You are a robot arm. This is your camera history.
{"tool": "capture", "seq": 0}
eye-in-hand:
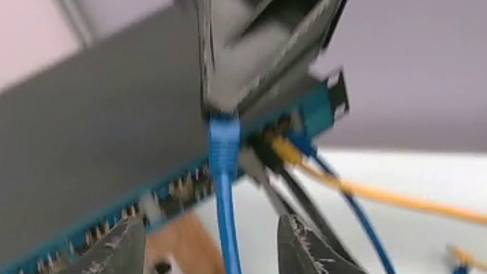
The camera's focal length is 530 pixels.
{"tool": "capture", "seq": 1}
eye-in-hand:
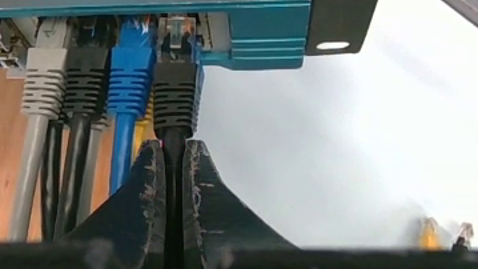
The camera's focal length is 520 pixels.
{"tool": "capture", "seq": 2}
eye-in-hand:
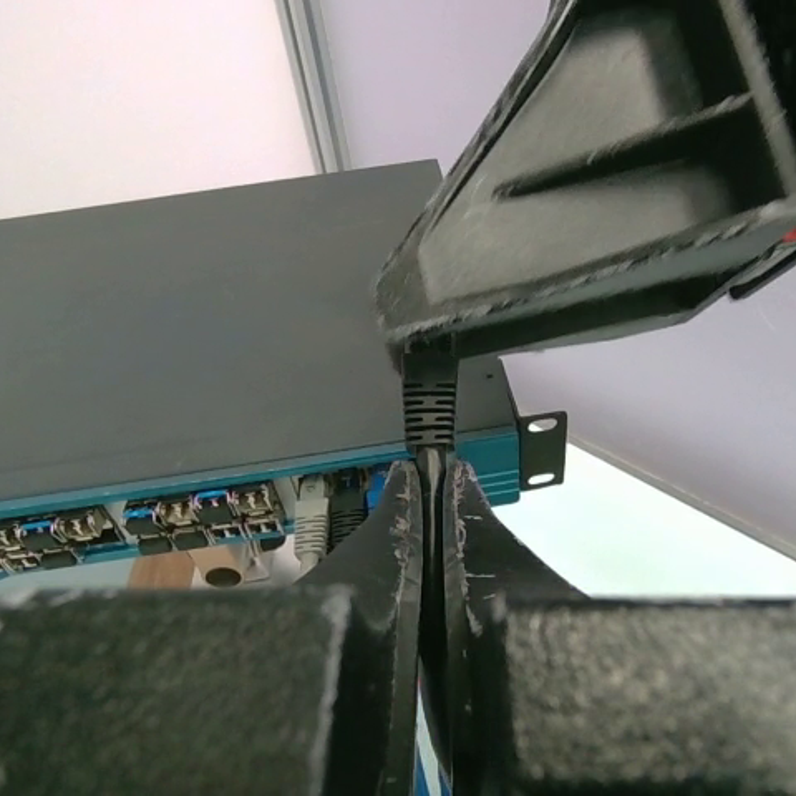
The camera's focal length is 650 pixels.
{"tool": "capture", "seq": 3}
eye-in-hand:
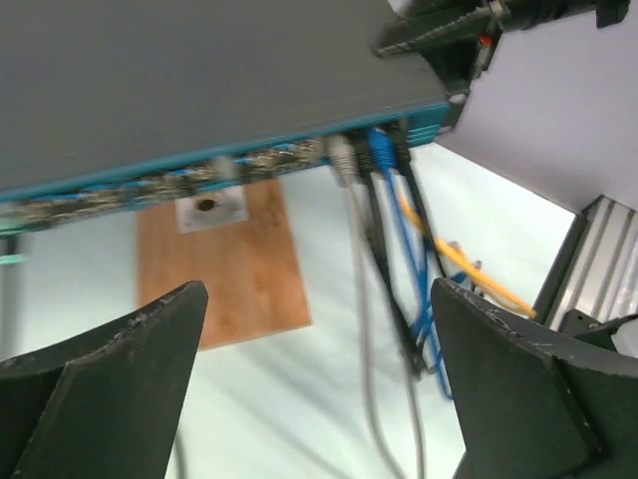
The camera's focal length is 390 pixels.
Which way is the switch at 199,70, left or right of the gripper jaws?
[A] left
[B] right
A
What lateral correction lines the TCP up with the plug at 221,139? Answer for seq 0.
0.4 cm right
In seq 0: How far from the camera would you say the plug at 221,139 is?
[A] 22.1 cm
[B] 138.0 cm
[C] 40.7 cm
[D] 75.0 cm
A
